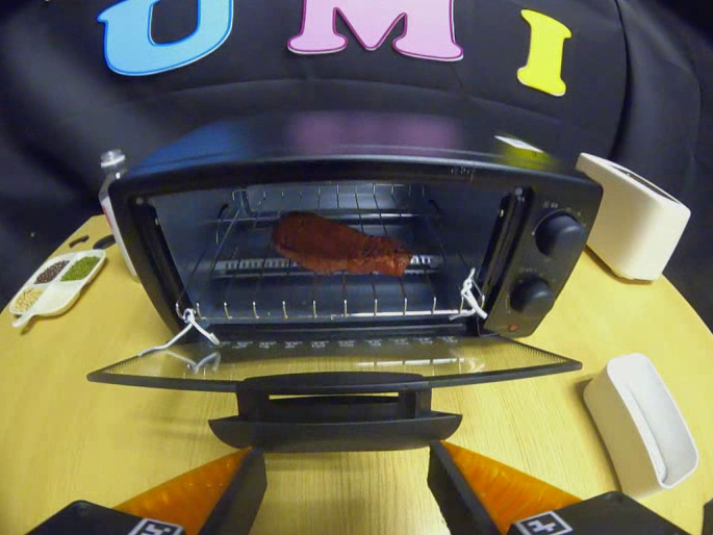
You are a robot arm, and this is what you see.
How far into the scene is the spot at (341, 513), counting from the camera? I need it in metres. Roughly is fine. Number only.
0.16
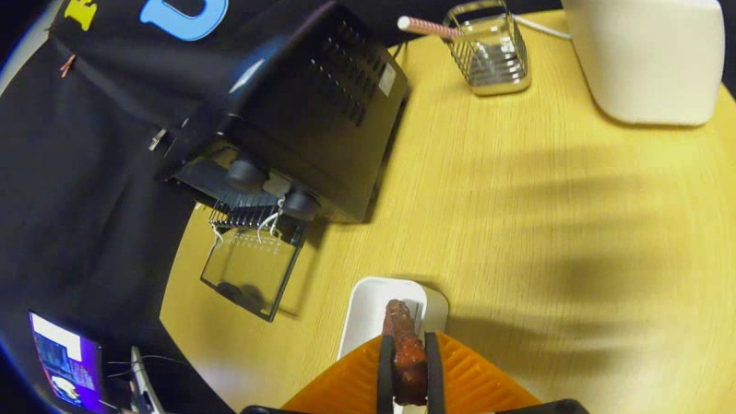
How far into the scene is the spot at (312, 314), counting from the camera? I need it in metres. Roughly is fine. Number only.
0.31
